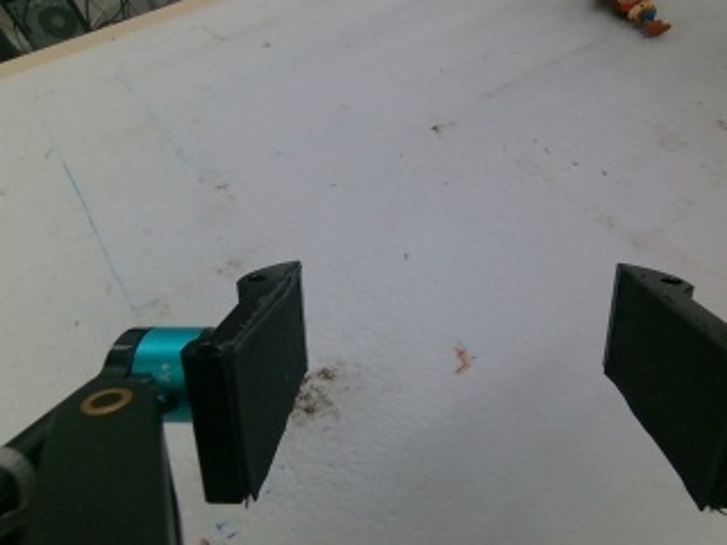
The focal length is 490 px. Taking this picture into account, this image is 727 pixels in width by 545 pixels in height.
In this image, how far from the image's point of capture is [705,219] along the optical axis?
206 mm

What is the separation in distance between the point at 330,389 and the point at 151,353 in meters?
0.103

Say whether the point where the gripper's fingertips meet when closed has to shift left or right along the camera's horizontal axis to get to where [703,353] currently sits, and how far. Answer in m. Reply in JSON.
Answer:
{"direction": "right", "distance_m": 0.034}

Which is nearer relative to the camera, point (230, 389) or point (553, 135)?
point (230, 389)

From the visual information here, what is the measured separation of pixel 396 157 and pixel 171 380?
0.206m

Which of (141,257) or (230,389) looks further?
(141,257)

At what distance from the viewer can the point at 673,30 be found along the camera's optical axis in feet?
1.066

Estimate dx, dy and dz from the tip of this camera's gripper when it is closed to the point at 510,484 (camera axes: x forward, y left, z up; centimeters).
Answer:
(3.5, -2.5, -5.8)

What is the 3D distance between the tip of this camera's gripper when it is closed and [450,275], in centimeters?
9.5

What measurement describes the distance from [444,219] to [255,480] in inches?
6.66

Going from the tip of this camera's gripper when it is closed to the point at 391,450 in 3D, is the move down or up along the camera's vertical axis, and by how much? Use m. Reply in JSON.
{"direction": "down", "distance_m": 0.050}

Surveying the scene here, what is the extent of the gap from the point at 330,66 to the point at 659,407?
12.49 inches

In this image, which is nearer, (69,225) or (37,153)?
(69,225)

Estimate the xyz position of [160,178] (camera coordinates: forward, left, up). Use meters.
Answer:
(0.280, 0.110, 0.052)

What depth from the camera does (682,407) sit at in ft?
0.257

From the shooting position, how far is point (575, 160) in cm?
24.4

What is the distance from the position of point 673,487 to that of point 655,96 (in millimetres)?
229

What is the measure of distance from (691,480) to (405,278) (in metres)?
0.140

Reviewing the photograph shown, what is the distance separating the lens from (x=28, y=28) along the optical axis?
1217mm

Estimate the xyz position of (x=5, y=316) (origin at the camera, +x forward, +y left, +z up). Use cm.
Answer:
(22.5, 15.3, -1.9)

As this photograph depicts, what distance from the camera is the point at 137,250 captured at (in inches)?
9.53

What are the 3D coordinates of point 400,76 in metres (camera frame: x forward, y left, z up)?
(0.325, -0.025, 0.130)

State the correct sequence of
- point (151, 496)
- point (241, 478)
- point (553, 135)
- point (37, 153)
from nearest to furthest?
1. point (151, 496)
2. point (241, 478)
3. point (553, 135)
4. point (37, 153)

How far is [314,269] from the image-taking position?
0.219 metres

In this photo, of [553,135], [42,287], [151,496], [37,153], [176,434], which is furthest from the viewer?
[37,153]

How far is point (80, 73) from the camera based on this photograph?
381 millimetres

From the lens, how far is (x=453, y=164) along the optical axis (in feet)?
0.834
